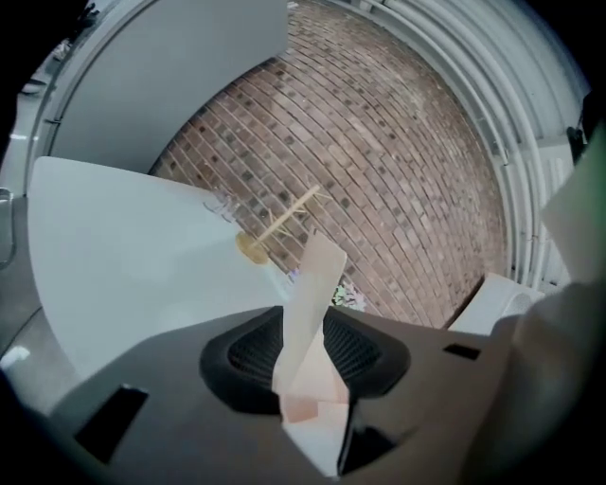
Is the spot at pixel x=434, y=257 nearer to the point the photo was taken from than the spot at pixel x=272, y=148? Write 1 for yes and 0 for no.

0

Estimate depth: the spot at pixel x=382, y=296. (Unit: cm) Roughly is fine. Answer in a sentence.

The scene depth at the spot at pixel x=382, y=296 is 69 cm.

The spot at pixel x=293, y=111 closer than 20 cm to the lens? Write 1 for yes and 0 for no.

0

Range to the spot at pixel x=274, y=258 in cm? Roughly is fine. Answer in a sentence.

In this image, the depth of the spot at pixel x=274, y=258 is roughly 62 cm.

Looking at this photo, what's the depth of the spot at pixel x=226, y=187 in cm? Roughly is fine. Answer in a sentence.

The distance between the lens and the spot at pixel x=226, y=187 is 56 cm.

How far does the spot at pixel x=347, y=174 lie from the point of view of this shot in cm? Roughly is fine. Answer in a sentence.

The distance from the camera to the spot at pixel x=347, y=174 is 58 cm.

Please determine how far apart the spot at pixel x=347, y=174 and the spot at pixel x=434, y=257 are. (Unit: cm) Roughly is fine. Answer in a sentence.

The actual distance between the spot at pixel x=347, y=174 and the spot at pixel x=434, y=257 is close to 70 cm.

